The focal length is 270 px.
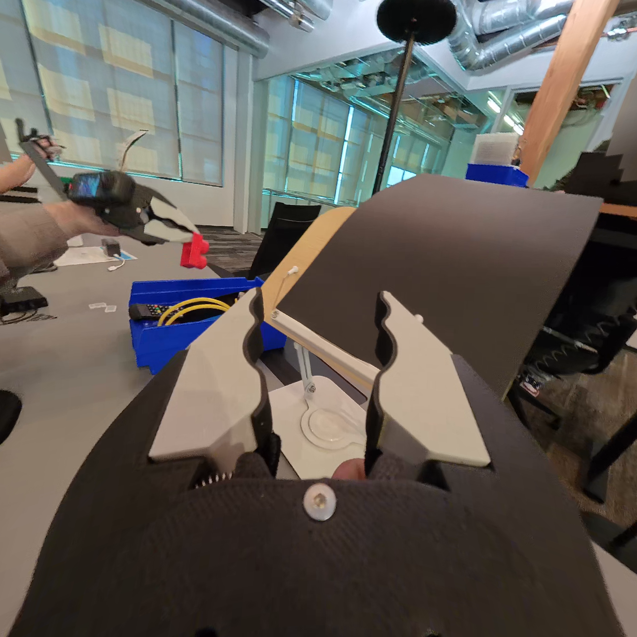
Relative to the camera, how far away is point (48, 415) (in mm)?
370

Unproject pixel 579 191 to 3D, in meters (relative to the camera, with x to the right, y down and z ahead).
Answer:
(1.152, -0.559, 1.181)

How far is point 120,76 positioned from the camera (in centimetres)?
357.9

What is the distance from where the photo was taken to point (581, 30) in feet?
5.41

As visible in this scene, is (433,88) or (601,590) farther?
(433,88)

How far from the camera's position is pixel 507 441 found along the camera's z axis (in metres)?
0.07

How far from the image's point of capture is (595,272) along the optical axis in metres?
1.41

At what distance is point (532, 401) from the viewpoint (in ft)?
5.25

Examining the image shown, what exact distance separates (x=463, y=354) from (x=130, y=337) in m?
0.61

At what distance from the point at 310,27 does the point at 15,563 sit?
15.508ft

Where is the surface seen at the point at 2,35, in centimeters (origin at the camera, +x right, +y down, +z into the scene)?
(-343.9, -307.8, 291.2)

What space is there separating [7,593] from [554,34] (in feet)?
13.57

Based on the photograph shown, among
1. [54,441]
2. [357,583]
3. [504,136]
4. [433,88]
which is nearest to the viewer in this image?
[357,583]

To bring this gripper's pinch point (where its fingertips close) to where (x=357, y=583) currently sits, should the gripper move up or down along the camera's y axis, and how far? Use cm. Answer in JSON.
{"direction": "down", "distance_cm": 5.5}

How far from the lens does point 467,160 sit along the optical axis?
466.9cm

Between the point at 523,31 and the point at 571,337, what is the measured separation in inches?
112.95

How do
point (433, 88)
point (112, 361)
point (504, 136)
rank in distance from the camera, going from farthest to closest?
point (433, 88)
point (504, 136)
point (112, 361)

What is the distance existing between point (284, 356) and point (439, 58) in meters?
3.79

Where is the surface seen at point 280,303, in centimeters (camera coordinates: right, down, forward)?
(-5.6, -2.2, 39.2)

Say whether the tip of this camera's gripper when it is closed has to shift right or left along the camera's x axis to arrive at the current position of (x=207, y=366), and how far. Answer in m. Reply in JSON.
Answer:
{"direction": "left", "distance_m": 0.036}

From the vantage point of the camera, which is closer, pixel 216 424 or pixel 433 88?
pixel 216 424

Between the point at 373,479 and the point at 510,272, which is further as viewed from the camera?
the point at 510,272

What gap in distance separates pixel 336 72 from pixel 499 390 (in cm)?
543.4

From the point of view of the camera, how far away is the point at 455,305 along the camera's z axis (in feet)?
0.99

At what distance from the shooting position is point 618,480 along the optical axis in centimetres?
137.2

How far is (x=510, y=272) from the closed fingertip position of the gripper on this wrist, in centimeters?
26.5

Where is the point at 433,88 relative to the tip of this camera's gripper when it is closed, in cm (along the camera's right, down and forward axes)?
(154.5, -308.7, 345.1)
